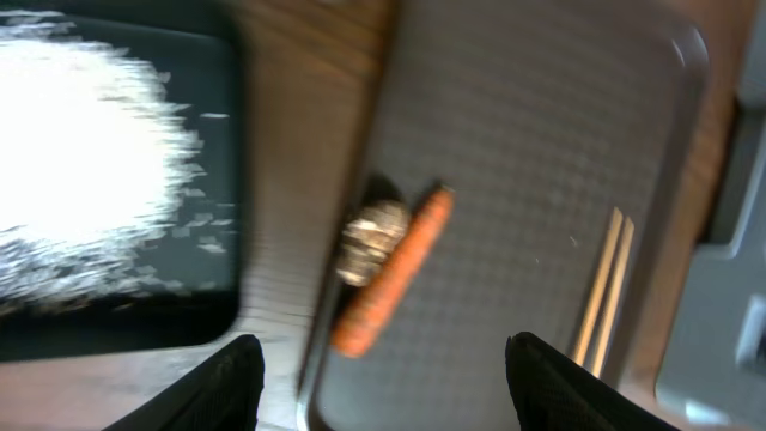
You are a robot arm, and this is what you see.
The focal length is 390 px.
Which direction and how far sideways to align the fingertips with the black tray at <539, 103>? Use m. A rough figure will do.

The off-center distance of the black tray at <539, 103> from the gripper centerline is 0.12m right.

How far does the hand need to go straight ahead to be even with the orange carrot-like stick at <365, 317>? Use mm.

The axial distance from the jaws to the orange carrot-like stick at <365, 317> is 129mm.

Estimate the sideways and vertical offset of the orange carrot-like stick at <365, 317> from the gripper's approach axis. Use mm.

The sideways and vertical offset from the gripper's axis to the orange carrot-like stick at <365, 317> is 13mm left and 100mm down.

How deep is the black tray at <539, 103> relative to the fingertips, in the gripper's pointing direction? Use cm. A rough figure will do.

Moving straight along its axis, the tool tip reaches the level of the black tray at <539, 103> after 25cm.

